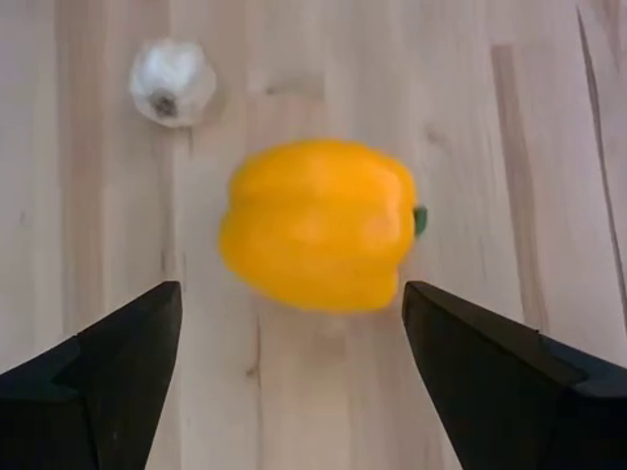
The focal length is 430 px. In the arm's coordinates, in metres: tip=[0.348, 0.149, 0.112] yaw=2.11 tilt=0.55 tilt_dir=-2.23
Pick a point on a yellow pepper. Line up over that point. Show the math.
Yellow pepper: pixel (320, 225)
Going straight down, the gripper lands at: (326, 302)
Gap right in the picture ≈ 0.000 m
Gap up in the picture ≈ 0.029 m
Picture right, in the arm's axes = (cos(yaw), sin(yaw)) = (cos(2.11), sin(2.11)) = (-0.513, 0.858)
Picture up, in the arm's axes = (-sin(yaw), cos(yaw)) = (-0.858, -0.513)
Move = gap right × picture right + gap up × picture up = 0.000 × (-0.513, 0.858) + 0.029 × (-0.858, -0.513) = (-0.025, -0.015) m
New position = tip + move = (0.348, 0.149) + (-0.025, -0.015) = (0.323, 0.134) m
Length of the move = √((-0.025)² + (-0.015)²) = 0.029 m
Lined up before the move (within 0.02 m)? 0.029 ≥ 0.02, so no
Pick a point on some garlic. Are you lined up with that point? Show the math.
Garlic: pixel (171, 82)
Going straight down, the gripper lands at: (326, 302)
Gap right in the picture ≈ -0.073 m
Gap up in the picture ≈ 0.106 m
Picture right, in the arm's axes = (cos(yaw), sin(yaw)) = (cos(2.11), sin(2.11)) = (-0.513, 0.858)
Picture up, in the arm's axes = (-sin(yaw), cos(yaw)) = (-0.858, -0.513)
Move = gap right × picture right + gap up × picture up = -0.073 × (-0.513, 0.858) + 0.106 × (-0.858, -0.513) = (-0.053, -0.117) m
New position = tip + move = (0.348, 0.149) + (-0.053, -0.117) = (0.295, 0.032) m
Length of the move = √((-0.053)² + (-0.117)²) = 0.128 m
Lined up (within 0.02 m)? 0.128 ≥ 0.02, so no
